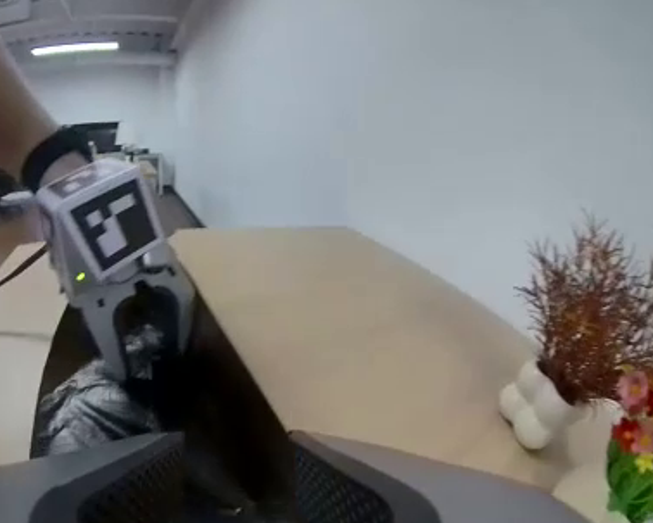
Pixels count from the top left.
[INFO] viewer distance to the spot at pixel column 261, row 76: 4.5 ft
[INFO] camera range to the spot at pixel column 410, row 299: 1.8 ft
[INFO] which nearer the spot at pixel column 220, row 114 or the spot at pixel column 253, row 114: The spot at pixel column 253, row 114
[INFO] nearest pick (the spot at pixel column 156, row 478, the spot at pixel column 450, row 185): The spot at pixel column 156, row 478
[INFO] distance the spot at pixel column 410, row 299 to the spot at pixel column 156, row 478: 1.8 ft
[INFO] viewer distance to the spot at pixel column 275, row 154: 4.5 ft
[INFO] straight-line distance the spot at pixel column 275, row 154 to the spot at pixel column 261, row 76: 1.7 ft
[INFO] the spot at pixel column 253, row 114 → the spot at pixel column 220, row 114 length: 2.0 ft
